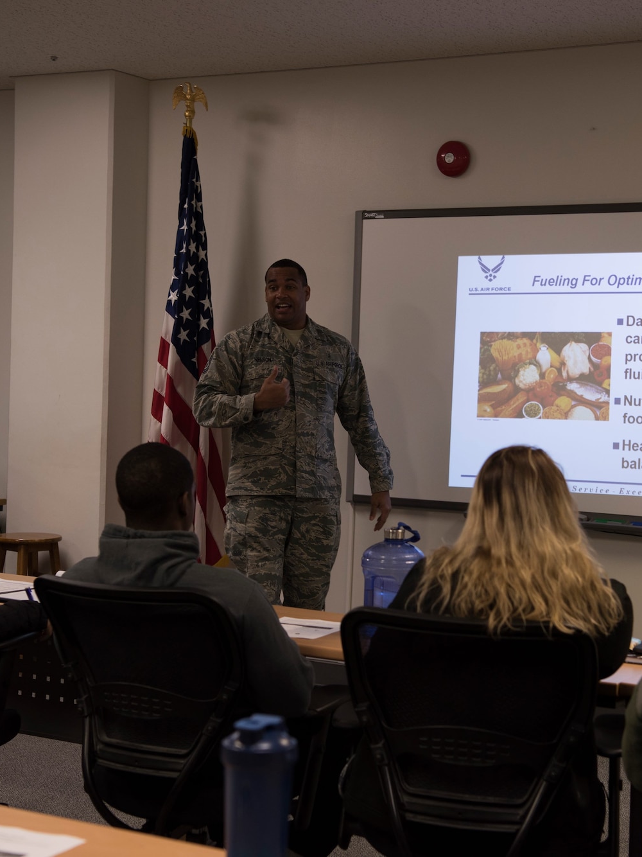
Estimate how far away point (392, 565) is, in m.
4.133
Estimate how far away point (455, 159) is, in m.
4.441
